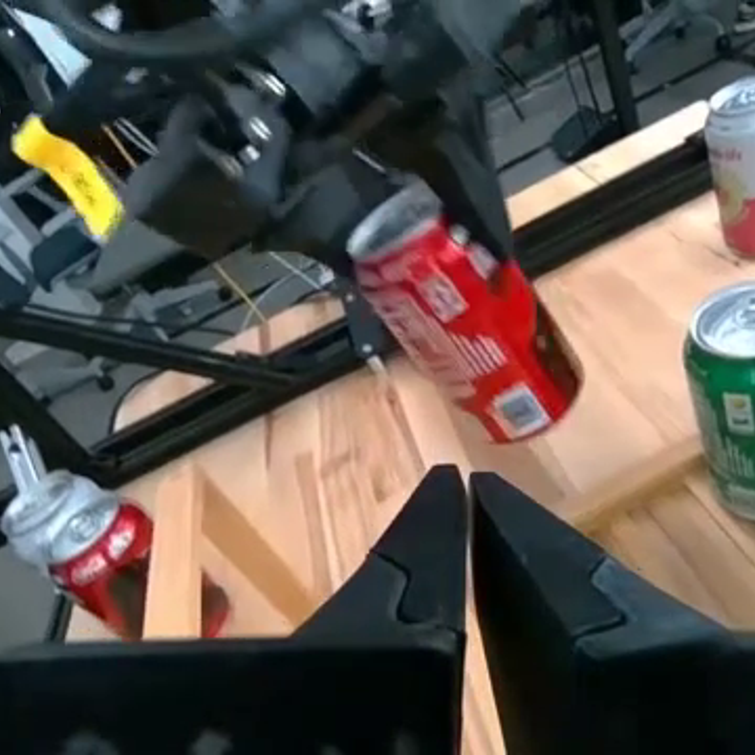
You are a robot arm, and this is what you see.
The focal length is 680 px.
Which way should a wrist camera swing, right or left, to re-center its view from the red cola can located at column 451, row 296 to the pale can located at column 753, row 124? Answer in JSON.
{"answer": "right"}
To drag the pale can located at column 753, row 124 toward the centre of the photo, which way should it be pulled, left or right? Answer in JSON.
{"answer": "left"}
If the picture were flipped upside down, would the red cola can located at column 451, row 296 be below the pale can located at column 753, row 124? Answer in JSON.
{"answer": "no"}
